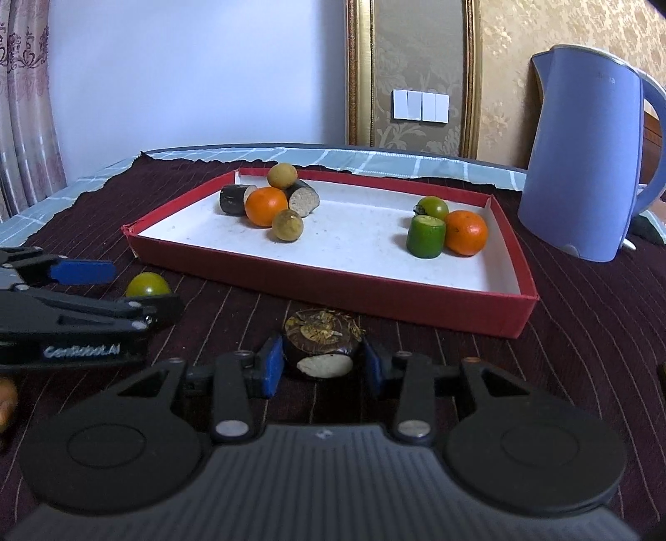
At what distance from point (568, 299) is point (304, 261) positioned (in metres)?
0.23

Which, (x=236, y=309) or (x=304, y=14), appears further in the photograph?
(x=304, y=14)

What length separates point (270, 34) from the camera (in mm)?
786

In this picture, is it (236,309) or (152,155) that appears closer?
(236,309)

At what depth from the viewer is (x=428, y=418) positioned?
6.0 centimetres

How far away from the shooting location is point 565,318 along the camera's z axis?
0.582ft

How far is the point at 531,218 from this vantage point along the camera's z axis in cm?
30.1

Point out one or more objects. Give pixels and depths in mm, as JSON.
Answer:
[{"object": "yellow-green fruit", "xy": [147, 285], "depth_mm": 187}, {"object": "tray", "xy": [333, 283], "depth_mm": 187}, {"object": "dark brown fruit", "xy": [321, 339], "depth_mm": 132}]

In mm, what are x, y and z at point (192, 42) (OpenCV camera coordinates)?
(-446, -756, 791)

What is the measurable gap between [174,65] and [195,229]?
92.3 centimetres

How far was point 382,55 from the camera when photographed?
29.06 inches

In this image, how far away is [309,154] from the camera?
0.59 m

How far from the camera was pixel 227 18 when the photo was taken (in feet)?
2.46

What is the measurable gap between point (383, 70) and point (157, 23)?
822 millimetres

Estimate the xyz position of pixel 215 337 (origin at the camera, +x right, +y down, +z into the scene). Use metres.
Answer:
(-0.067, 0.046, 0.184)

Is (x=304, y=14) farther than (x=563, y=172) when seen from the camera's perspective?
Yes

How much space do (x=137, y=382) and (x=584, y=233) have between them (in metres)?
0.38

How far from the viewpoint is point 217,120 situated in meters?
0.94
